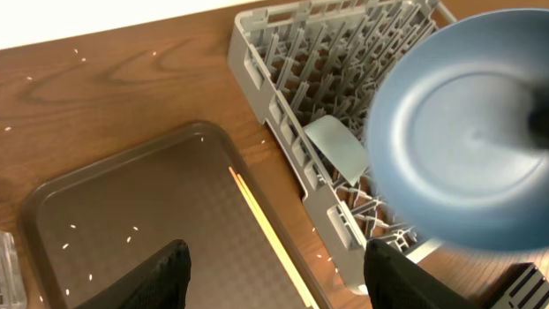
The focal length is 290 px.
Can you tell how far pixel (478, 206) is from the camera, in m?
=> 0.251 metres.
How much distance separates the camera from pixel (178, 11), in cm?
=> About 56.6 centimetres from the camera.
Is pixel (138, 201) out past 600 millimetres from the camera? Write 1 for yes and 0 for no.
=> 0
